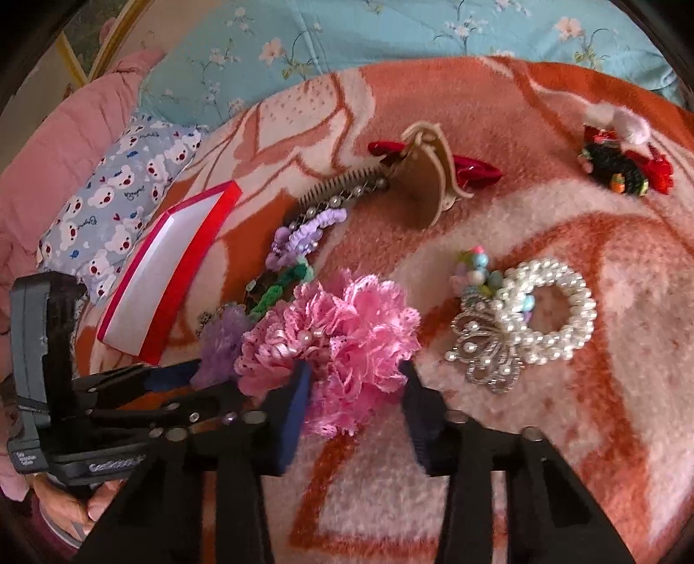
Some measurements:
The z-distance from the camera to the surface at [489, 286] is 13.1 centimetres.
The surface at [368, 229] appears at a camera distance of 21.9 centimetres.
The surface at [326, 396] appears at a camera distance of 10.3 centimetres.
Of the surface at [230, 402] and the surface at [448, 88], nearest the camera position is the surface at [230, 402].
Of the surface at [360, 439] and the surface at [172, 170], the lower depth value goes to the surface at [360, 439].
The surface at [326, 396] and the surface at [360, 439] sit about 3.3 centimetres from each other.
